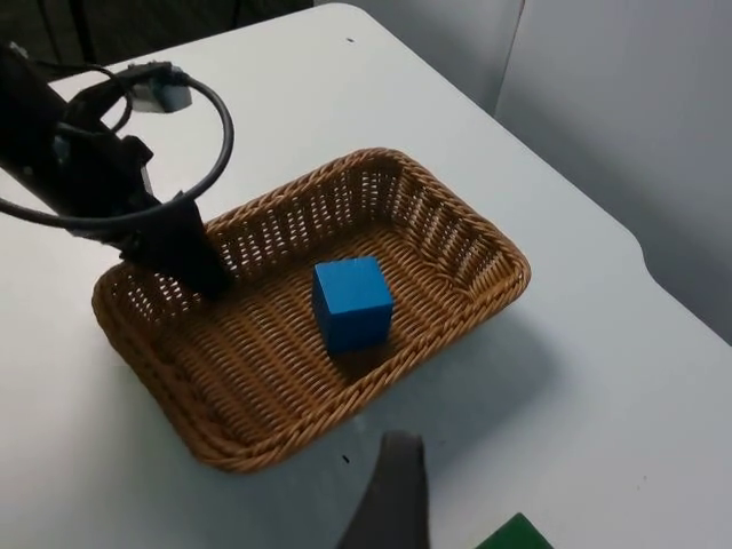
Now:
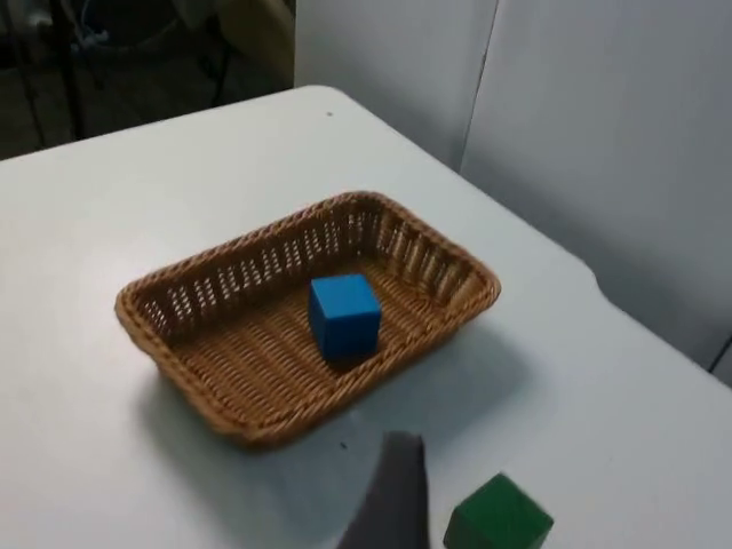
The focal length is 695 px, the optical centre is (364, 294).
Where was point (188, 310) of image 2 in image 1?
[178, 294]
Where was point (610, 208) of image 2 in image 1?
[664, 168]
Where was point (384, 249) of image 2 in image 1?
[402, 216]
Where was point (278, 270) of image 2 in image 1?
[281, 243]
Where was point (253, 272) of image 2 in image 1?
[252, 248]
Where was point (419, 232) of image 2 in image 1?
[440, 201]
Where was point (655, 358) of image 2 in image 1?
[704, 351]
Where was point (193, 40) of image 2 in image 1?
out of view
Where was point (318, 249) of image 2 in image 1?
[327, 217]
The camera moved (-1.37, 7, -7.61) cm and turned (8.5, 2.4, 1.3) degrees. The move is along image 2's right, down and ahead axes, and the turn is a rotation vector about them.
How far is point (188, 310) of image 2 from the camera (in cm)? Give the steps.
In image 1: (178, 294)
Lens distortion: small
Corrected for the turn = (178, 294) rotated by (-8.5, -2.4, -1.3) degrees = (145, 403)
Parallax in y = 403 - 310 = 93 px
Pixels from centre = 403 - 294 = 109 px
Depth = (focal length × move down - pixels from centre × move ahead) / parallax = (695 × 7 - 109 × (-7.61)) / 93 = (4865 - (-829.49)) / 93 = 5694.49 / 93 = 61.2 cm
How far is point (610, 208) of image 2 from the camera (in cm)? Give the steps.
In image 1: (664, 168)
Lens distortion: small
Corrected for the turn = (664, 168) rotated by (-8.5, -2.4, -1.3) degrees = (624, 267)
Parallax in y = 267 - 208 = 59 px
Pixels from centre = 267 - 294 = -27 px
Depth = (focal length × move down - pixels from centre × move ahead) / parallax = (695 × 7 - (-27) × (-7.61)) / 59 = (4865 - 205.47) / 59 = 4659.53 / 59 = 79.0 cm
